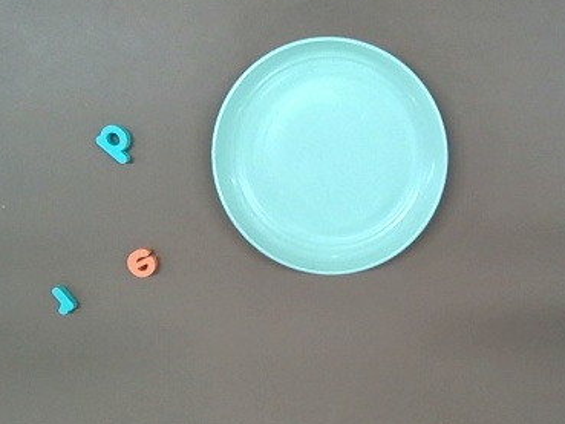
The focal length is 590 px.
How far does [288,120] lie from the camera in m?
0.52

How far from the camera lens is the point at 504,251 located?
0.52m

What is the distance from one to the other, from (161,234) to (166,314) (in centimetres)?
7.7

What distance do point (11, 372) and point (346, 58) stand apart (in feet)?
1.44

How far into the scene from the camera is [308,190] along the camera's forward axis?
529 millimetres

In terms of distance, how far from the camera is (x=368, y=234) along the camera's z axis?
1.723 feet

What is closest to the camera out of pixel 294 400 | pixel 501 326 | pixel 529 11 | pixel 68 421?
pixel 529 11

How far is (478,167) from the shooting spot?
0.51 metres

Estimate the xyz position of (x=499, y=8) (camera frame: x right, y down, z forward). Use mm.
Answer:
(181, -169, 483)

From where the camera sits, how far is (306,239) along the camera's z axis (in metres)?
0.53

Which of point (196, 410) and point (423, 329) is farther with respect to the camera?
point (196, 410)

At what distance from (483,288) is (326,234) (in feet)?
0.50

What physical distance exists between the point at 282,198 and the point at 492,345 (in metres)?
0.24

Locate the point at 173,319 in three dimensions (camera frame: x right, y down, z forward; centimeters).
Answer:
(-10.1, 10.2, 57.2)

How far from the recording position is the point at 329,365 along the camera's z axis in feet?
1.83

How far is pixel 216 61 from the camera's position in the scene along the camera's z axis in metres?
0.52

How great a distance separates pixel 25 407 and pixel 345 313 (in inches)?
13.15

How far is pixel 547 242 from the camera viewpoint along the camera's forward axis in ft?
1.67

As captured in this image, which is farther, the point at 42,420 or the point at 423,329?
the point at 42,420

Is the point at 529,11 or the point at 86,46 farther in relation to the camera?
the point at 86,46

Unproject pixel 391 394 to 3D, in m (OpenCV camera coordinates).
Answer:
(0.105, 0.176, 0.554)

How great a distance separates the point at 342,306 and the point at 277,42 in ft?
0.79

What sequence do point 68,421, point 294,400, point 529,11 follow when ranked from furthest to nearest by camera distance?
point 68,421, point 294,400, point 529,11
